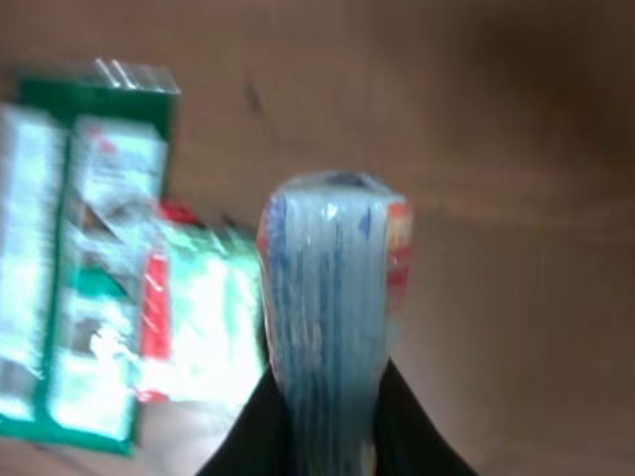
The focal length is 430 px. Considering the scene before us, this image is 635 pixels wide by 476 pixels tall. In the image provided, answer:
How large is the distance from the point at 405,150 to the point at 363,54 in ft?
0.265

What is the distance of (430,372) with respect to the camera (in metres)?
0.332

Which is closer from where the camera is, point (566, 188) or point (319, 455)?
point (319, 455)

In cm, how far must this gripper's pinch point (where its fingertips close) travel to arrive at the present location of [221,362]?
25.0

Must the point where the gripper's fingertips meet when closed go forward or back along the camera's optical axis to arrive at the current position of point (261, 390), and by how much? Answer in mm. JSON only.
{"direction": "back", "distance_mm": 20}

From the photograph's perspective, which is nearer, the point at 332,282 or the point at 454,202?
the point at 332,282

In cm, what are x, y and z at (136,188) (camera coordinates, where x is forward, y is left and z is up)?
(33.6, 14.2, 3.9)

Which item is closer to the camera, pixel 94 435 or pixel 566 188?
pixel 566 188

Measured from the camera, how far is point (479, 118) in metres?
0.323

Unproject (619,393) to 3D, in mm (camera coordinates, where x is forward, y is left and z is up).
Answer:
(320, -228, -117)

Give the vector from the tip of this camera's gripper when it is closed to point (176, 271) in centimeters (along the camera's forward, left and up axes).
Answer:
(22.8, 10.6, 0.9)

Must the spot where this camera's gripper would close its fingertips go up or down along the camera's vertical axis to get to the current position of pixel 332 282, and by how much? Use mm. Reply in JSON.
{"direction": "up", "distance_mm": 27}

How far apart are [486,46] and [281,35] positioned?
0.516 ft

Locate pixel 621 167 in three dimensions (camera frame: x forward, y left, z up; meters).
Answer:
(0.315, -0.226, 0.053)

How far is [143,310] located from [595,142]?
36.8 centimetres

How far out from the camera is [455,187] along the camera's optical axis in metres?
0.326

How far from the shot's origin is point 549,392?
1.064ft

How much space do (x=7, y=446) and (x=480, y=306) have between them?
41.1 cm

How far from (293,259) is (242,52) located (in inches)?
12.18

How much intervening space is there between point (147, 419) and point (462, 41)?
391 millimetres

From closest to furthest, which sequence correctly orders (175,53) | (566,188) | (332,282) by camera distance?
(332,282), (566,188), (175,53)

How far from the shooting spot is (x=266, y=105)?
1.106ft

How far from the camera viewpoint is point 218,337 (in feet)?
1.050

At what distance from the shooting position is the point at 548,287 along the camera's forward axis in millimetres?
322

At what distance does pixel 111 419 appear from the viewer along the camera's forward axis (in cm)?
34.3

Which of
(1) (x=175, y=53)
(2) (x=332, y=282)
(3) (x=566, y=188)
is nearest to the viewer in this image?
(2) (x=332, y=282)

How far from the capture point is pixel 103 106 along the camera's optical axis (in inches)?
13.49
